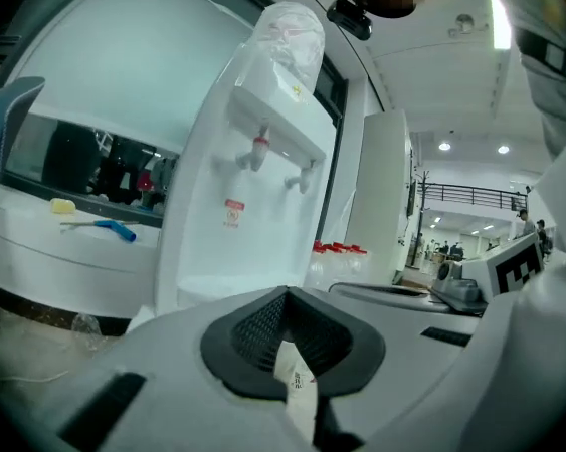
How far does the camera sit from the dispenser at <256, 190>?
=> 27.2 cm
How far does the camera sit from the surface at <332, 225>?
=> 138.3 cm
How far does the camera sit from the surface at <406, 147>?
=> 101.0 cm
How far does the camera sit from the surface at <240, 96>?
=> 18.6 cm
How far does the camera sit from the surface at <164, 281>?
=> 17.0 cm
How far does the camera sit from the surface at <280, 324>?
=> 9.9 cm
